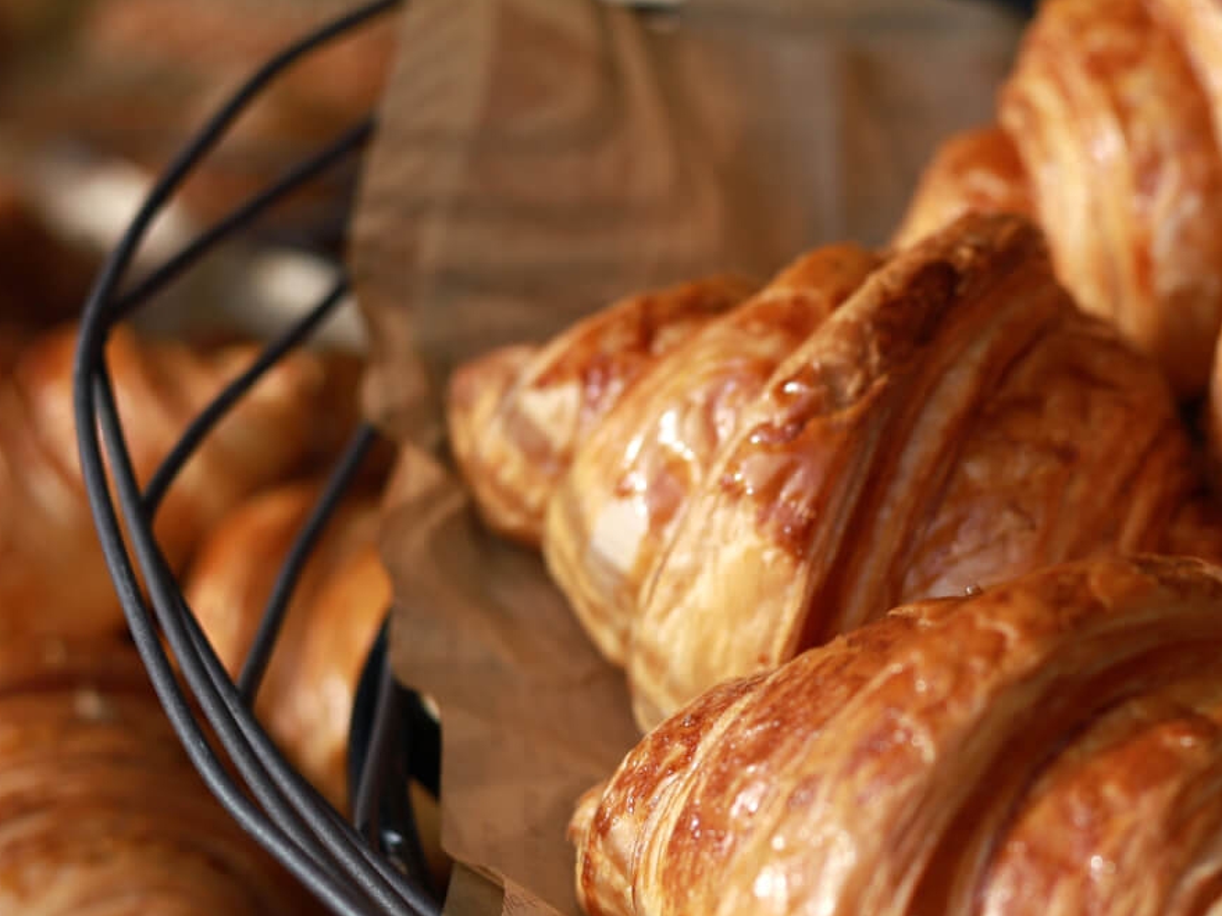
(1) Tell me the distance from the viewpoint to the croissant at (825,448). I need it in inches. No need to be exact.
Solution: ~13 inches.
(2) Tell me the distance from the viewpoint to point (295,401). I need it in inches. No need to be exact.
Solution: ~20 inches.
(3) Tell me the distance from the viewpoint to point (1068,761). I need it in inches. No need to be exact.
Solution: ~11 inches.
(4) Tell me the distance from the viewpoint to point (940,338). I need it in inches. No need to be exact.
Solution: ~13 inches.
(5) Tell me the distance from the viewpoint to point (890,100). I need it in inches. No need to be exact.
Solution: ~19 inches.
